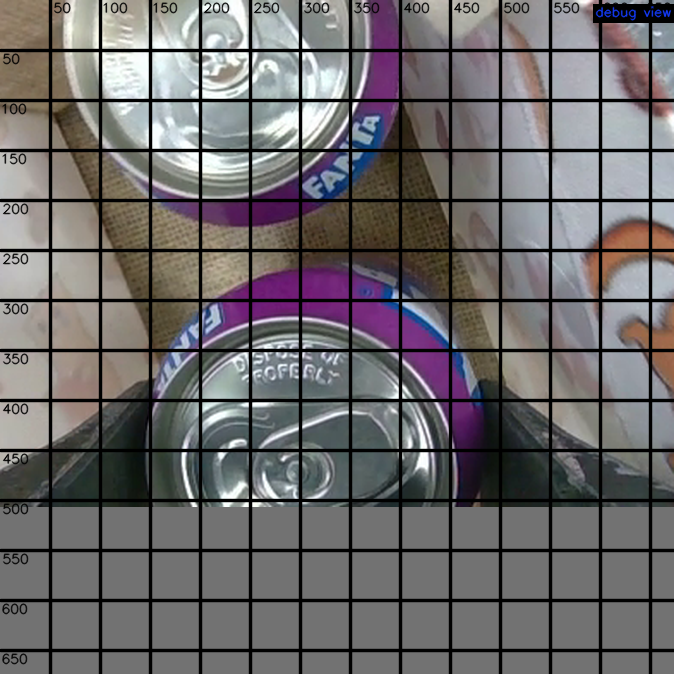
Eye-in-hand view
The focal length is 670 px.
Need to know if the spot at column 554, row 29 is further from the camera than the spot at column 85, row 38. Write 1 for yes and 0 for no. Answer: 0
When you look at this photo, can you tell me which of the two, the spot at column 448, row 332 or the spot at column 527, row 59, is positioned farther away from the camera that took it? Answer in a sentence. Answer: Between the spot at column 448, row 332 and the spot at column 527, row 59, the object deeper in the scene is the spot at column 448, row 332.
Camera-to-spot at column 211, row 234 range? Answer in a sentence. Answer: The depth of the spot at column 211, row 234 is 234 mm.
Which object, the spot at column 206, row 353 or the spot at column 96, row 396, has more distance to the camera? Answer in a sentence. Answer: Seen from the camera, of the spot at column 206, row 353 and the spot at column 96, row 396 the further one is the spot at column 96, row 396.
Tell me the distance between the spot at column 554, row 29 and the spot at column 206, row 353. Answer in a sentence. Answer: The segment joining the spot at column 554, row 29 and the spot at column 206, row 353 has a length of 72 mm.
